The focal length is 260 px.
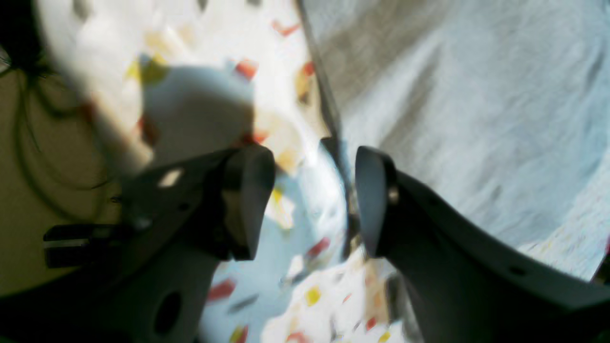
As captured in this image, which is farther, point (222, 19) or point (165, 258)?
point (222, 19)

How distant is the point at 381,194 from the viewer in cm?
8.6

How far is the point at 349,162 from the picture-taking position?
151mm

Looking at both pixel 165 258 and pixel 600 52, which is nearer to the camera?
pixel 165 258

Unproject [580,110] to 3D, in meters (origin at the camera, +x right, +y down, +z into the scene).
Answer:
(0.294, -0.066, 0.275)

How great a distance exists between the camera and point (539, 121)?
0.240 meters

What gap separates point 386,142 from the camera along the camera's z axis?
0.162 meters

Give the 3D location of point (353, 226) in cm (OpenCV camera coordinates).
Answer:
(3.0, 3.5, 16.4)

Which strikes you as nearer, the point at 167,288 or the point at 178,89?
the point at 167,288

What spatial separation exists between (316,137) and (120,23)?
9.0 centimetres

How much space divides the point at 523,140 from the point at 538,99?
38 millimetres

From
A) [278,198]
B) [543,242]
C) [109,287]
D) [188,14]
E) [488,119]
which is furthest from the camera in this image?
[543,242]

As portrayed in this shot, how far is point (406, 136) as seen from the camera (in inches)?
6.62

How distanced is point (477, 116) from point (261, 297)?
0.647 feet

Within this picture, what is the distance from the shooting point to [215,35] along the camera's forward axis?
0.103 metres

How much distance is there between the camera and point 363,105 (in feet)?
0.480

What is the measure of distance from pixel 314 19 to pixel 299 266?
0.425ft

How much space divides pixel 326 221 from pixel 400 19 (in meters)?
0.120

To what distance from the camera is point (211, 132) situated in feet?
0.369

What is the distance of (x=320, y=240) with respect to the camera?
154 mm

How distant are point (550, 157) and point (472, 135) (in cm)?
14.5

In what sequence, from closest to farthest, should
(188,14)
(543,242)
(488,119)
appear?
(188,14) < (488,119) < (543,242)

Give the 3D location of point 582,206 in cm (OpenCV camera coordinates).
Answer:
(39.3, 4.8, 36.4)
